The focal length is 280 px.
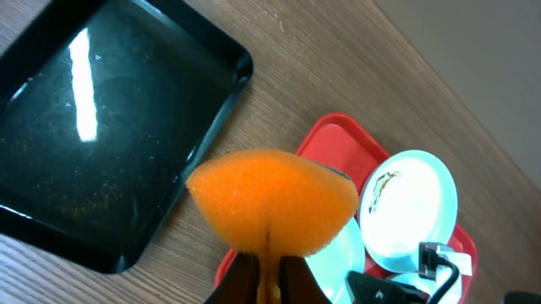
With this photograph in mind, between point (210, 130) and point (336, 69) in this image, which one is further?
point (336, 69)

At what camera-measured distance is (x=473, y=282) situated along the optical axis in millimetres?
500

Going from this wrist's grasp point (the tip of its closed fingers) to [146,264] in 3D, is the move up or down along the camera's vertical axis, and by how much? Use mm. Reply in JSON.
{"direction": "down", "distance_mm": 89}

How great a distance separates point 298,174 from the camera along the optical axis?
83mm

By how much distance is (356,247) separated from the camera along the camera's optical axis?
1.252 ft

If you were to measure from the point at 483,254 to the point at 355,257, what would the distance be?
1.047 feet

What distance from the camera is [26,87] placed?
10.39 inches

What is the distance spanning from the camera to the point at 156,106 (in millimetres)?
308

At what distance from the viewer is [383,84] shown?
44.2cm

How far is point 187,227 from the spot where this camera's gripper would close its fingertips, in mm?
246

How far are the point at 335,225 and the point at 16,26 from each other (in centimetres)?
35.5

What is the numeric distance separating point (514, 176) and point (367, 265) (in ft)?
1.362

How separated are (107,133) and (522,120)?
64.5cm

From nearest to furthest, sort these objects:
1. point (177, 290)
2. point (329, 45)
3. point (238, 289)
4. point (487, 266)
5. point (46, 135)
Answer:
1. point (238, 289)
2. point (46, 135)
3. point (177, 290)
4. point (329, 45)
5. point (487, 266)

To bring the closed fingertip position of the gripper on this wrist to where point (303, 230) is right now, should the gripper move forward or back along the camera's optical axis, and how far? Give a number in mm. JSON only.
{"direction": "back", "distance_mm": 17}

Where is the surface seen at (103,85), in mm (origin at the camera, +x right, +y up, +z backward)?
(-178, 72, -289)

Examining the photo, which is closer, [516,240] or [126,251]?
[126,251]

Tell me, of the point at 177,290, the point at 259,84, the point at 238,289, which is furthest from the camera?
the point at 259,84

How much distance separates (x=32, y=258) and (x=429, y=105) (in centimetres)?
58.4

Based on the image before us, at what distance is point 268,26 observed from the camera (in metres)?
0.370

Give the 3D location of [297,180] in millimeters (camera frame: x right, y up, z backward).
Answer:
(8, -8, -82)

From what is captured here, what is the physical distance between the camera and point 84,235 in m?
0.276

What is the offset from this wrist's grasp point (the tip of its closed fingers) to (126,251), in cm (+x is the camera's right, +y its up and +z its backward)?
(-15.1, -7.0, -19.2)

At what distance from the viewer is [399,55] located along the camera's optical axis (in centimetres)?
46.0

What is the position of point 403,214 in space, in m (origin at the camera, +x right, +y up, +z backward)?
(0.209, -0.098, -0.430)

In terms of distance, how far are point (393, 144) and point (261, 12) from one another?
285 millimetres

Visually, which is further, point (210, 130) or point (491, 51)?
point (491, 51)
